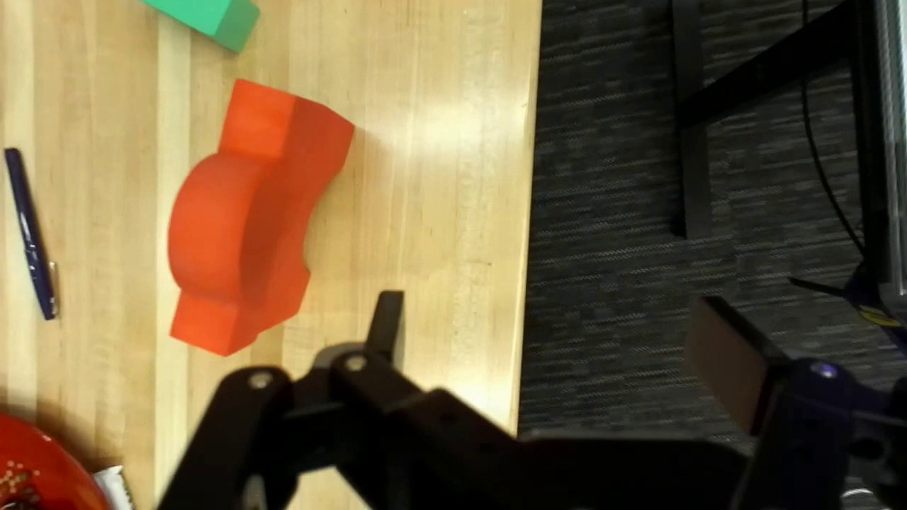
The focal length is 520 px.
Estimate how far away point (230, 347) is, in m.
0.289
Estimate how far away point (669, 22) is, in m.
1.257
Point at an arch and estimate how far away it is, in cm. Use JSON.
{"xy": [258, 125], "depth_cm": 27.5}
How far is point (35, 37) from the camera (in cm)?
40.9
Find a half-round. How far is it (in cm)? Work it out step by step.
Position in the image: (208, 222)
Edge pixels: (207, 350), (287, 92)
Apparent span = sqrt((287 - 207)**2 + (350 - 92)**2) = 270 px
True span ~ 14.7 cm
Distance = focal length * true span / apparent span = 520 * 14.7 / 270 = 28.3 cm
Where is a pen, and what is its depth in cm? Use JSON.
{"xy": [29, 234], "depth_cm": 40.8}
